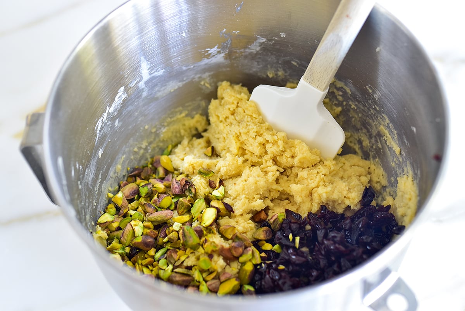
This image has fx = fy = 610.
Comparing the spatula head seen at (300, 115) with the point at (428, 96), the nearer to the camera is the point at (428, 96).
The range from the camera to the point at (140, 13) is 35.2 cm.
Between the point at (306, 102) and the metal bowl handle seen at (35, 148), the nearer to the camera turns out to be the metal bowl handle seen at (35, 148).
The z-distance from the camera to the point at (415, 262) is 38.4 cm.
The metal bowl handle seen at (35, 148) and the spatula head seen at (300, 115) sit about 15.7 cm from each other.
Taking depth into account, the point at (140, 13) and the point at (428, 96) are 16.7 cm apart.
